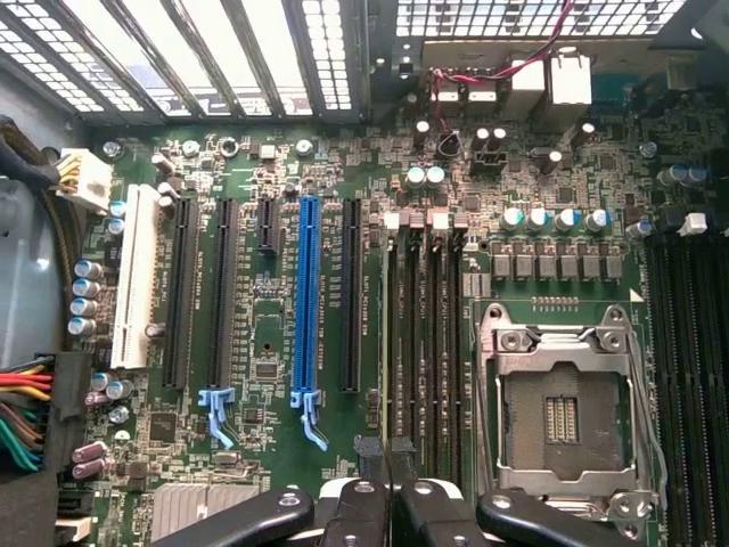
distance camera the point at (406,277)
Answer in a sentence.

The distance from the camera to the point at (406,277) comes out to 21cm.

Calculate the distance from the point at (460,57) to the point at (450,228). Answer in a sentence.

Measured in 3D, the distance from the point at (460,57) to the point at (450,228) is 8cm.

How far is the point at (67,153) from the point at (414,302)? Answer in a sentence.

The straight-line distance between the point at (67,153) and the point at (414,302) is 17cm.

